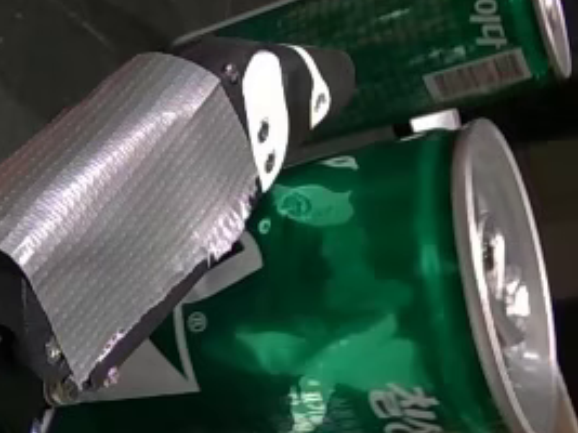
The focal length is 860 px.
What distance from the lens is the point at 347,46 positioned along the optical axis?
0.273 metres

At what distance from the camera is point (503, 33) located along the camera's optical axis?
25.5cm

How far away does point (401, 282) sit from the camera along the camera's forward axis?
0.454 feet

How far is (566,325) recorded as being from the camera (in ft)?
7.967

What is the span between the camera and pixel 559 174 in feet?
6.594

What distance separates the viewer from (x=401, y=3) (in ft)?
0.873

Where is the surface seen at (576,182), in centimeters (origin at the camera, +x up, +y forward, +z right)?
(7.3, 201.3, 63.5)

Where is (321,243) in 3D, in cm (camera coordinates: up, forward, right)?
(-0.5, 14.4, 0.5)

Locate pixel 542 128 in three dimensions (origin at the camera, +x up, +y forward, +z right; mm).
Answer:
(69, 711, 197)

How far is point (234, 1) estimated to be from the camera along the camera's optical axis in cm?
38.9

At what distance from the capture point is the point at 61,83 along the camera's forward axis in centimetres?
25.8

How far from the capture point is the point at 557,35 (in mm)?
270
